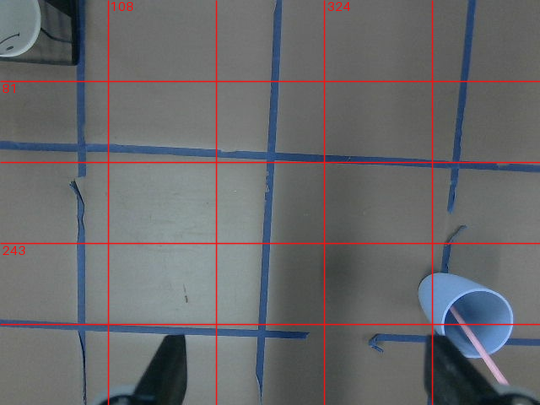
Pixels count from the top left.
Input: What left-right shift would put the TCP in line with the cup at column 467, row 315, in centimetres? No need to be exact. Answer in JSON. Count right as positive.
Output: {"right_cm": 24}
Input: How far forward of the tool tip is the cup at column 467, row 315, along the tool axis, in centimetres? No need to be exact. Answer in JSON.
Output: {"estimate_cm": 33}
